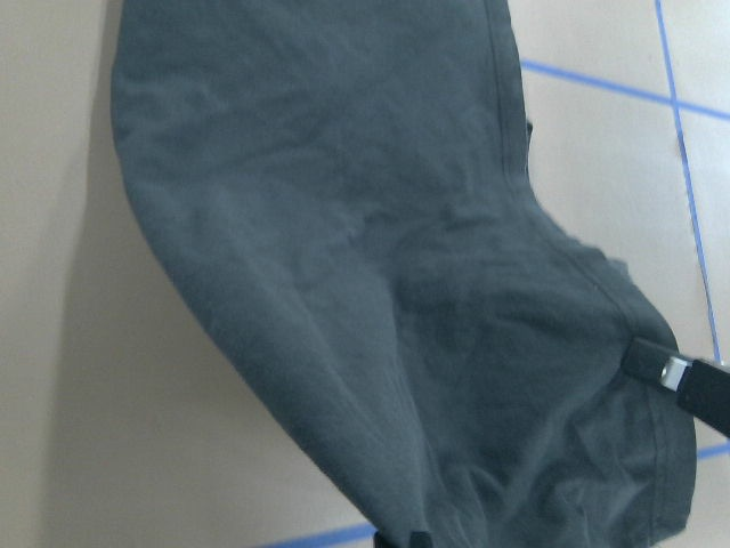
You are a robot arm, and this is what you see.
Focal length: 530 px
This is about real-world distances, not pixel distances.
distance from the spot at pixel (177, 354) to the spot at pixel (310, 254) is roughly 0.111 metres
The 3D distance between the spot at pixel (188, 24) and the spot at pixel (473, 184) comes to 0.252 metres.
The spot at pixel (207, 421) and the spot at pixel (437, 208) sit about 0.238 metres from each other.
